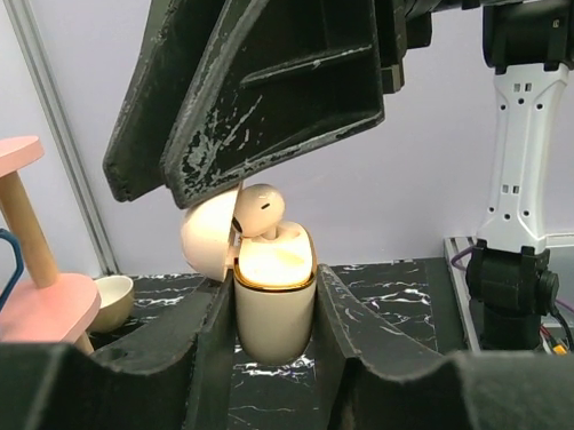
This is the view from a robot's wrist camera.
Question: How far back from the lens is point (421, 213)? No need to be exact.
Answer: approx. 84 centimeters

Question: Point to the open charging case. It may not be in the frame, in which case answer "n/a".
Answer: (274, 303)

